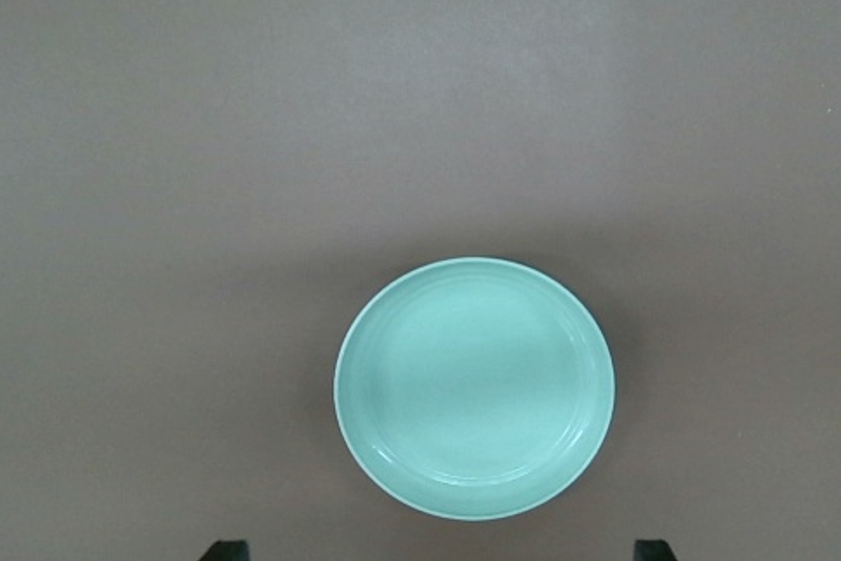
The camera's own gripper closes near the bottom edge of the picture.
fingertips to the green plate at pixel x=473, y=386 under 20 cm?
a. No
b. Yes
a. No
